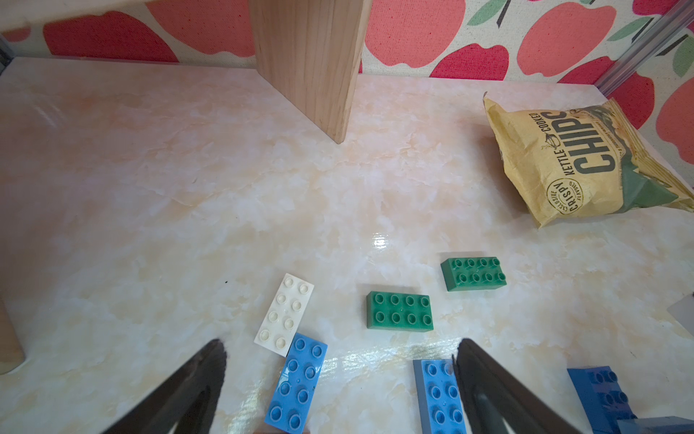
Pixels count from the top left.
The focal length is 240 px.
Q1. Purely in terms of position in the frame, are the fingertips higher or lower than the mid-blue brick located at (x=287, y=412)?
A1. higher

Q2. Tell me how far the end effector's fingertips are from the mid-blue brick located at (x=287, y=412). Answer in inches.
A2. 5.8

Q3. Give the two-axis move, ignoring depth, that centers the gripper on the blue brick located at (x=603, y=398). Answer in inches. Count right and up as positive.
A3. [+9.6, -6.2]

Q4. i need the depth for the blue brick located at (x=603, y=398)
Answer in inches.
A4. 8.9

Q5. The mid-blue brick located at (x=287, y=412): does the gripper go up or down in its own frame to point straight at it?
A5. down

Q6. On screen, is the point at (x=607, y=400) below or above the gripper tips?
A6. below

